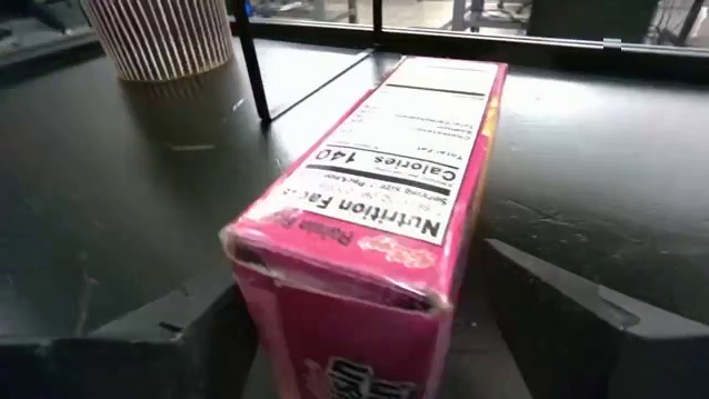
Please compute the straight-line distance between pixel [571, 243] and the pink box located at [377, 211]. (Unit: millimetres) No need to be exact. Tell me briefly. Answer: Around 130 millimeters, point to point.
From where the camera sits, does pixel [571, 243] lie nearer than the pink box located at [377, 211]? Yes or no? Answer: No
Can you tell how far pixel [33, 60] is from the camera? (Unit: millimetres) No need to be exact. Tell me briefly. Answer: About 437 millimeters.
